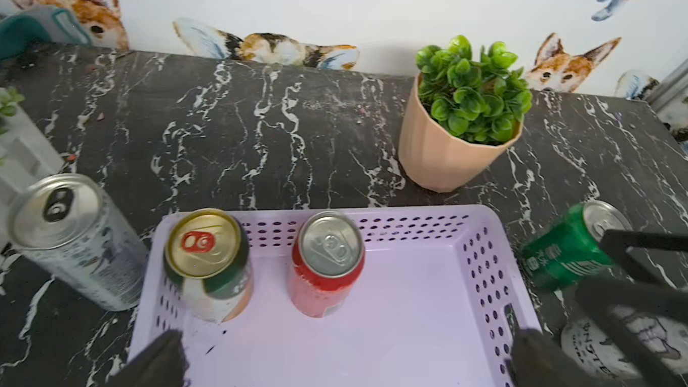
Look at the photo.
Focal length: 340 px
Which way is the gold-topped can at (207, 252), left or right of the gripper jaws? left
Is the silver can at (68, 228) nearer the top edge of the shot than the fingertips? yes
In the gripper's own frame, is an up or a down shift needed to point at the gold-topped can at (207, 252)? down
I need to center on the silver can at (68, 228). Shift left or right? left
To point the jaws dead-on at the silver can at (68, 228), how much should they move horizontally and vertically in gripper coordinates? 19.1 cm to the left and 5.6 cm down
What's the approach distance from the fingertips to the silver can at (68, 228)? 12.0 cm
